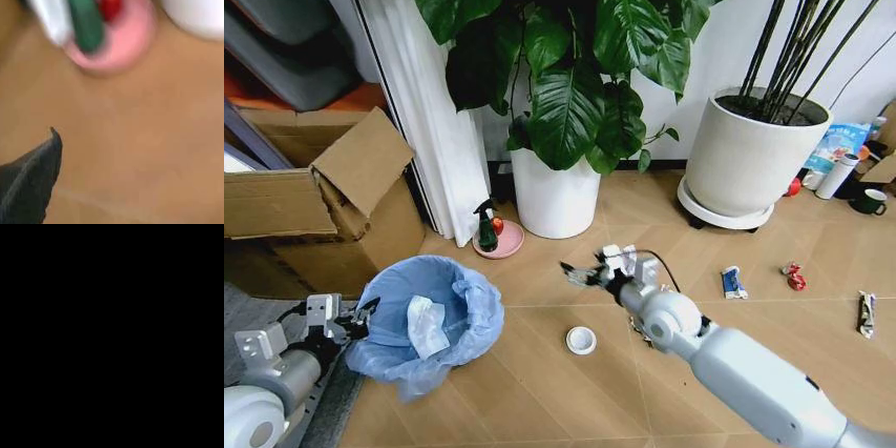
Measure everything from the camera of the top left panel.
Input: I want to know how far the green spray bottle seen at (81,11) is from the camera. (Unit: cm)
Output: Close to 60.8cm.
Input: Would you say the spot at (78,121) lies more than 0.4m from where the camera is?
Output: Yep
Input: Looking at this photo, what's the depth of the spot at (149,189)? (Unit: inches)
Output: The spot at (149,189) sits about 16.8in away.
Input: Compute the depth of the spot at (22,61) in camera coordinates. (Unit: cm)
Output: Approximately 75.4cm.
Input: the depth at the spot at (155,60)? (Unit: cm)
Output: Estimated at 57.7cm.
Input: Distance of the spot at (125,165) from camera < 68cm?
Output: Yep
